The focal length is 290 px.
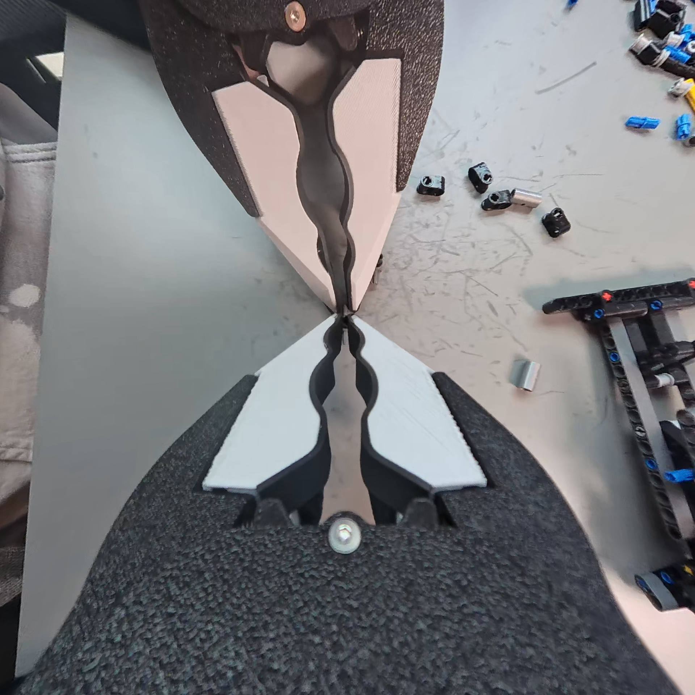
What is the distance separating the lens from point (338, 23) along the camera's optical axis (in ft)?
0.295

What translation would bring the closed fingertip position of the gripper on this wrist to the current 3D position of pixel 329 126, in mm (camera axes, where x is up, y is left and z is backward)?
(66, 6, 47)

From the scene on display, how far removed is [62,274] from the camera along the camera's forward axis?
0.169 meters

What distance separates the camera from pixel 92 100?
7.01 inches

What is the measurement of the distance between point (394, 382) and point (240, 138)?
0.336 ft

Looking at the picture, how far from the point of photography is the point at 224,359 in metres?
0.167

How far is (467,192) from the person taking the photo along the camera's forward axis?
17.7cm

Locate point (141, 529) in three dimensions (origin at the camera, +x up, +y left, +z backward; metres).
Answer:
(-0.035, 0.040, -0.056)

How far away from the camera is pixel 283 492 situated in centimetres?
6.6

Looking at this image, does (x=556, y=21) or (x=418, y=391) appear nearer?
(x=418, y=391)

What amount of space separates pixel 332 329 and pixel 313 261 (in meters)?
0.038

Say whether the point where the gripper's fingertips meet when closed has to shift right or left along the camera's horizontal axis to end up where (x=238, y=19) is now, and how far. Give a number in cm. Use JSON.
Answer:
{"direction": "left", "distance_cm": 3.2}

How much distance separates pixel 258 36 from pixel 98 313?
15.9cm

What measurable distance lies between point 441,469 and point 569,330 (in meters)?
0.155

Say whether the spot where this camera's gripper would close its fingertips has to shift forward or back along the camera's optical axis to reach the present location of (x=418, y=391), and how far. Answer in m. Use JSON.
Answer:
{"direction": "back", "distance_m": 0.063}

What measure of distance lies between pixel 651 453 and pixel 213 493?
205 mm

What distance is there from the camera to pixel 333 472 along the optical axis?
162 millimetres

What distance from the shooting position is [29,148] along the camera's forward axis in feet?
0.605

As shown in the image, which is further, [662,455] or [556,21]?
[556,21]

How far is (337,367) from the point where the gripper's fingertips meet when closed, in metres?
0.030

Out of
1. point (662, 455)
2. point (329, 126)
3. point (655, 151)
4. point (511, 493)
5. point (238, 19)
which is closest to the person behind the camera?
point (511, 493)

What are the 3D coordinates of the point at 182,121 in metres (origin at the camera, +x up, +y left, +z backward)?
(0.078, 0.057, -0.101)

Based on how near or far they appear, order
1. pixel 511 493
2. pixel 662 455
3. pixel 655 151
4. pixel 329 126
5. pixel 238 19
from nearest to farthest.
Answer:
pixel 511 493 < pixel 238 19 < pixel 329 126 < pixel 662 455 < pixel 655 151

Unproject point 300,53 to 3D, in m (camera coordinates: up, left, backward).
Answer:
(0.108, 0.017, -0.107)

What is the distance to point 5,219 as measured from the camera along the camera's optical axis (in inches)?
6.74

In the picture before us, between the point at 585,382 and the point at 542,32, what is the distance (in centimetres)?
22.3

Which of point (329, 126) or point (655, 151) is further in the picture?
point (655, 151)
